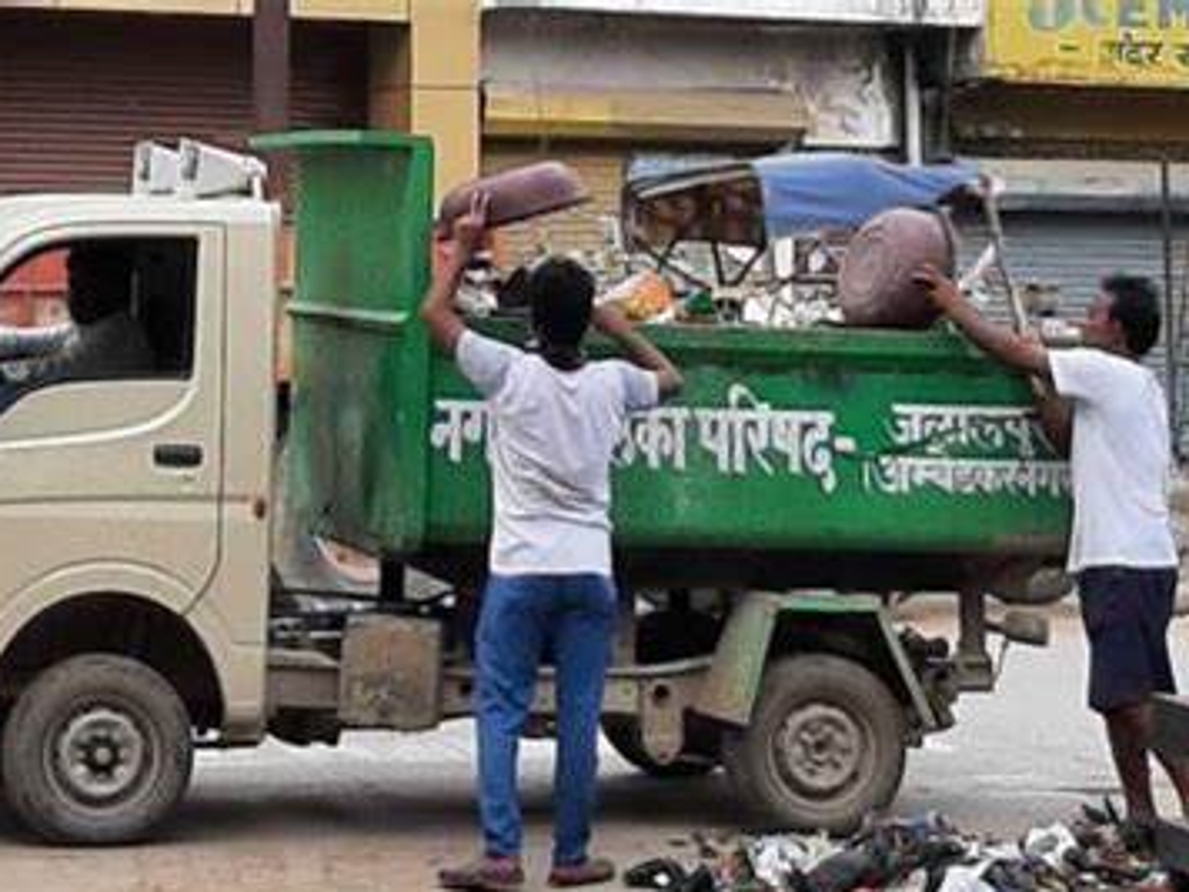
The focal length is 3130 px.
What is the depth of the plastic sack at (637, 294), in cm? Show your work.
Edges: (619, 311), (668, 280)
Physical size ≈ 19.7 cm
Apparent size = √((668 − 619)² + (311 − 280)²) = 58 px
Distance from the camera = focal length × physical size ÷ apparent size = 3130 × 19.7 ÷ 58 = 1063.1 cm
